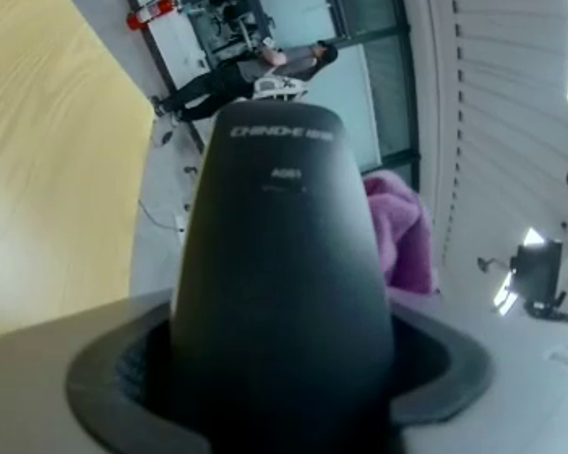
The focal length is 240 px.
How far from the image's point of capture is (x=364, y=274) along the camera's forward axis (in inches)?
3.75

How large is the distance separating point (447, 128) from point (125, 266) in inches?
122.42

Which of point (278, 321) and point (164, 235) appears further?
point (164, 235)

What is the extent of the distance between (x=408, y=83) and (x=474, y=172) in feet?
4.219

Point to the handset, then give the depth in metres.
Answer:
(284, 284), 0.088 metres

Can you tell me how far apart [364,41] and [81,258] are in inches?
110.66

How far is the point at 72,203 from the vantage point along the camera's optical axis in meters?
0.233

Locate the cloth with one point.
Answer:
[398,227]

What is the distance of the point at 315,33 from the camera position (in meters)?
1.921

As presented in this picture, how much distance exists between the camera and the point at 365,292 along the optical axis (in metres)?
0.094

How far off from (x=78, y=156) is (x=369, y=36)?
2769mm

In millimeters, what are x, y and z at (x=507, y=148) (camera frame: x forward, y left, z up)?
(1720, -2056, 610)

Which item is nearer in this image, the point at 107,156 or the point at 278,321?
the point at 278,321

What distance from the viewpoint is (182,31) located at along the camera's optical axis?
5.254ft

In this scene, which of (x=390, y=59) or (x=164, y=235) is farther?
(x=390, y=59)

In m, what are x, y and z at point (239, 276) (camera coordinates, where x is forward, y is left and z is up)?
(0.089, 0.016, -0.018)

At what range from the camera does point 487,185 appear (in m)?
2.206

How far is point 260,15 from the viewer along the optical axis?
1.736 m

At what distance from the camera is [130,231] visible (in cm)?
32.8
